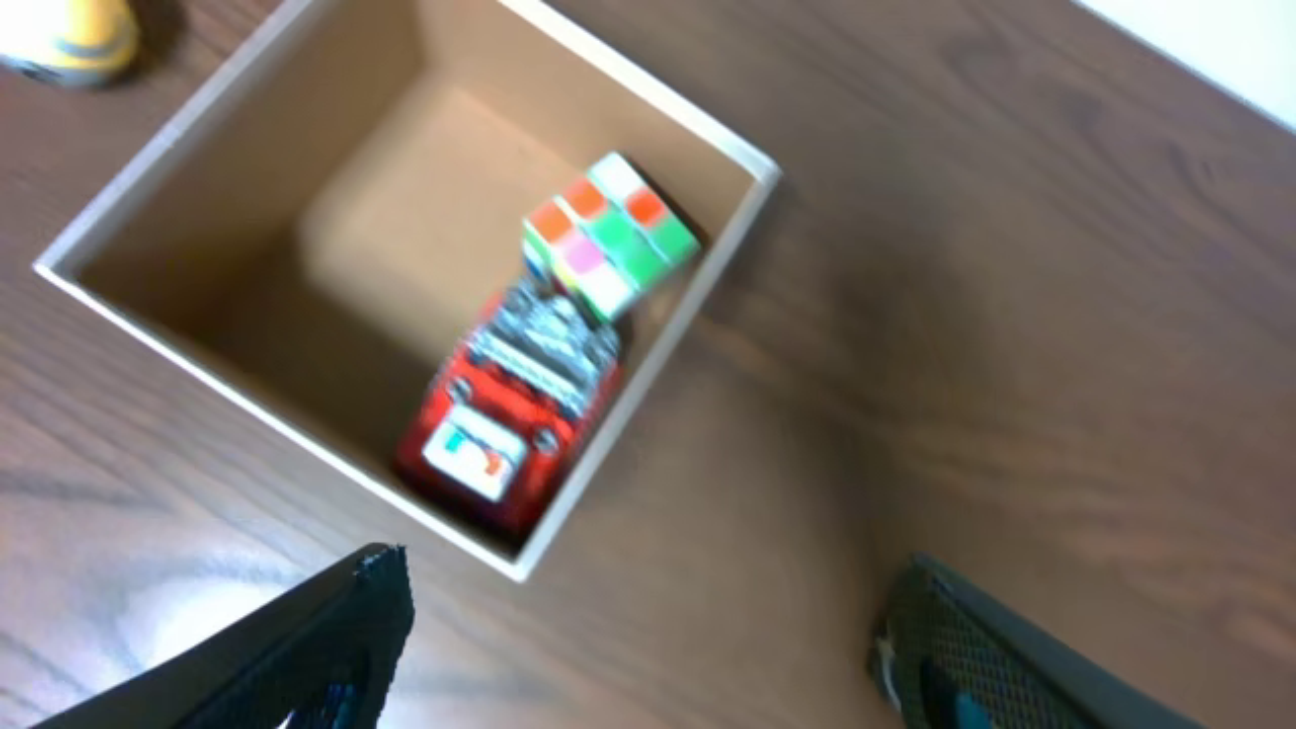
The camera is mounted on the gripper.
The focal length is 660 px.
Q: Set the gripper width for the toy at (604, 235): how wide is it (millimeters)?
A: 60 mm
Q: So how far away from us is the toy at (604, 235) in this picture (millimeters)?
A: 289 mm
